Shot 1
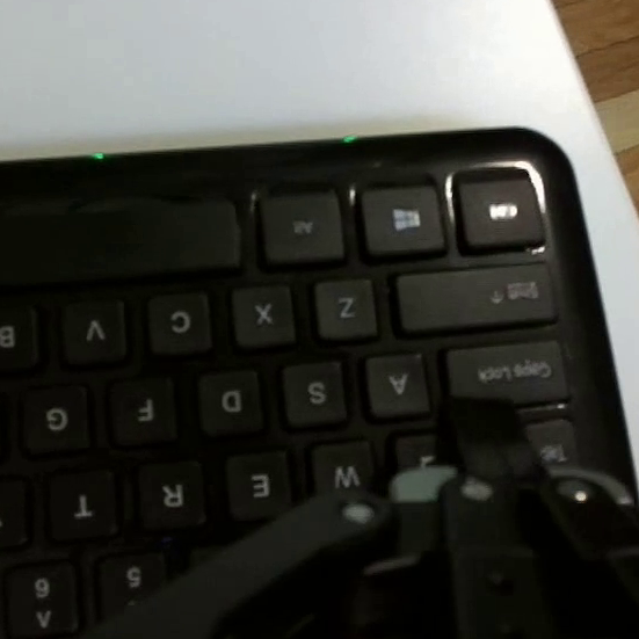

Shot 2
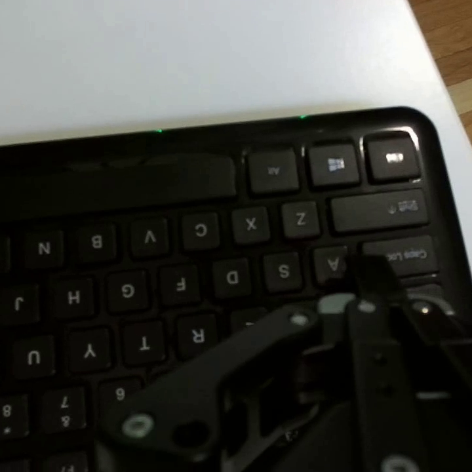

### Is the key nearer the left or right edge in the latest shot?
left

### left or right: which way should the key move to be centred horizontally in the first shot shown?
right

